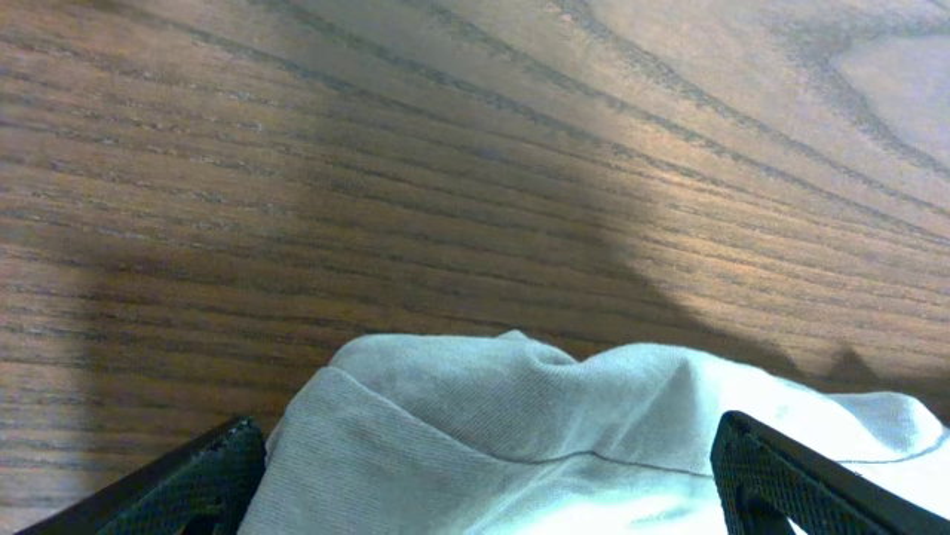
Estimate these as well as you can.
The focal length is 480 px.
From the end effector fingertips to the cloth @ [450, 433] it is 0.4 in.
